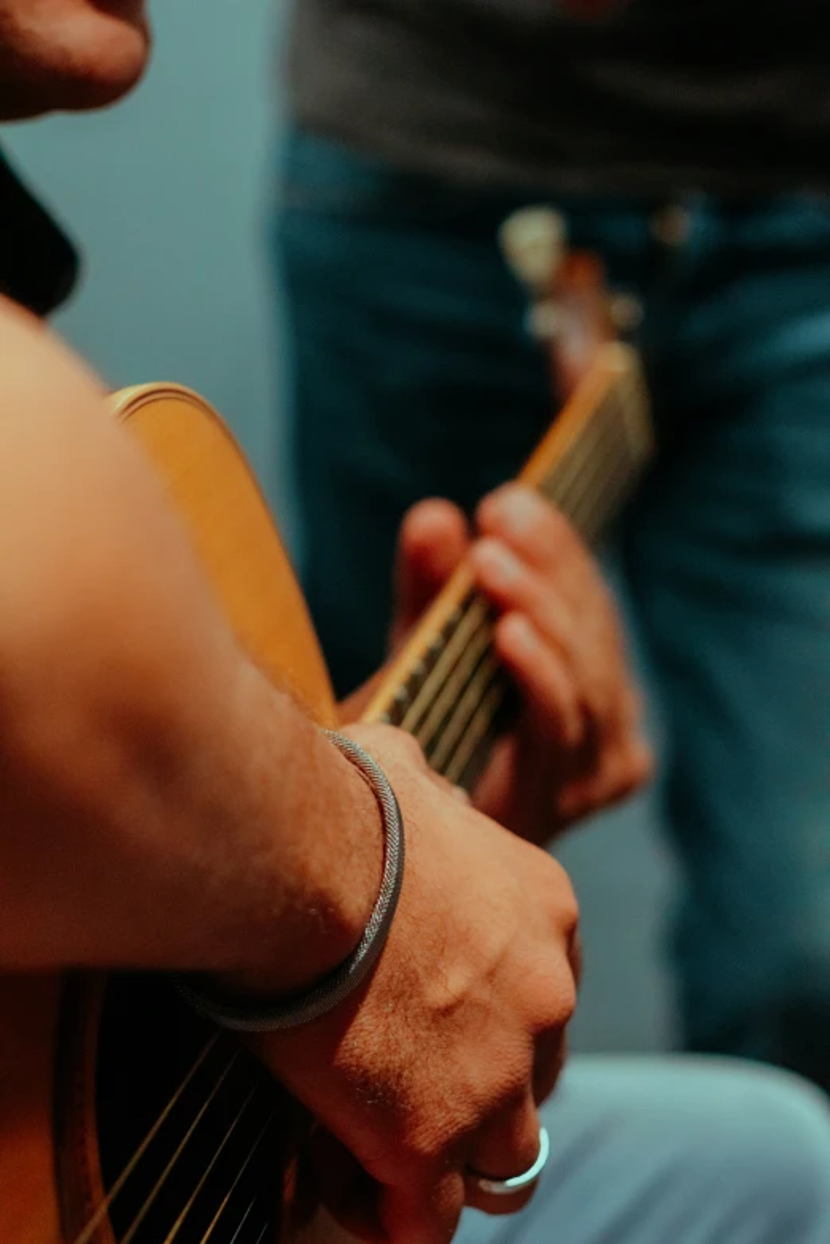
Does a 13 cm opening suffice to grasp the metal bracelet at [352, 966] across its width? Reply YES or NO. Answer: YES.
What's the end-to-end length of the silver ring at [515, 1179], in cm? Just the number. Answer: 1.9
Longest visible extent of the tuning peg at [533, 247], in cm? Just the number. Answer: 3.4
